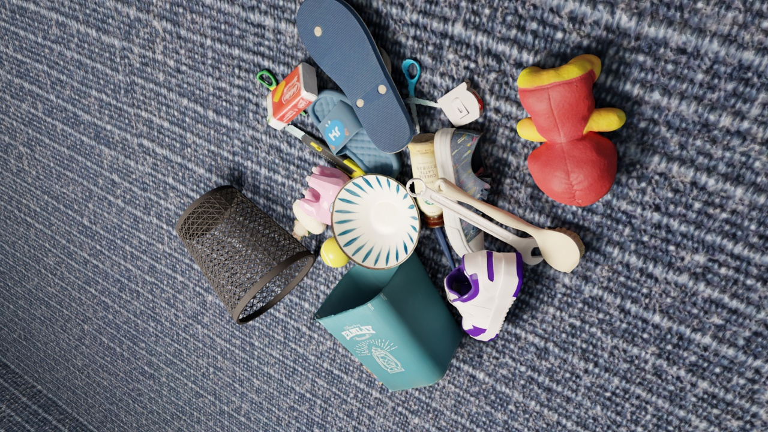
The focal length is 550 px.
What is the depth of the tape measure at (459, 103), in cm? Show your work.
Endpoints: (446, 117), (478, 95)
Physical size ~ 6.2 cm
Size in pixels = sqrt((478 - 446)**2 + (117 - 95)**2) = 39 px
Distance from the camera = focal length * physical size / size in pixels = 550 * 6.2 / 39 = 87.4 cm
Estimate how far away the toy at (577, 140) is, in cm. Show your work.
Endpoints: (577, 55), (577, 206)
Physical size ~ 21.4 cm
Size in pixels = 206 - 55 = 151 px
Distance from the camera = focal length * physical size / size in pixels = 550 * 21.4 / 151 = 77.9 cm
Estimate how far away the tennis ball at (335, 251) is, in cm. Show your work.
Endpoints: (325, 240), (344, 265)
Physical size ~ 6.6 cm
Size in pixels = sqrt((344 - 325)**2 + (265 - 240)**2) = 31 px
Distance from the camera = focal length * physical size / size in pixels = 550 * 6.6 / 31 = 117.1 cm
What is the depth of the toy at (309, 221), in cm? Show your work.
Endpoints: (298, 199), (298, 239)
Physical size ~ 8.3 cm
Size in pixels = 239 - 199 = 40 px
Distance from the camera = focal length * physical size / size in pixels = 550 * 8.3 / 40 = 114.1 cm
